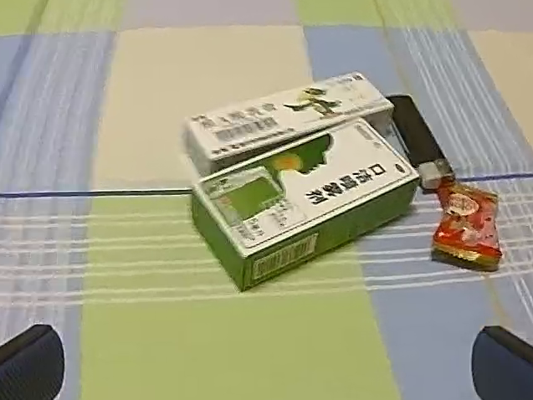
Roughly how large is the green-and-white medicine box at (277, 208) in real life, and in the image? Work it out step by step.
Actual size ≈ 11.9 cm
Edge pixels: (206, 241), (399, 154)
Size in the image = sqrt((399 - 206)^2 + (241 - 154)^2) = 212 px
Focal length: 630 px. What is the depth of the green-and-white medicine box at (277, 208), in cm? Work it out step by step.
Depth = focal length * actual size / size in the image = 630 * 11.9 / 212 = 35.4 cm
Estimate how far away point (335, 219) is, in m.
0.32
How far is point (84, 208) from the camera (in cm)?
34.6
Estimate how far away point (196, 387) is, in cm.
27.5
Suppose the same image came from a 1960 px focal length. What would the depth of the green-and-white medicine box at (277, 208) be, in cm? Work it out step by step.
Depth = focal length * actual size / size in the image = 1960 * 11.9 / 212 = 110.0 cm
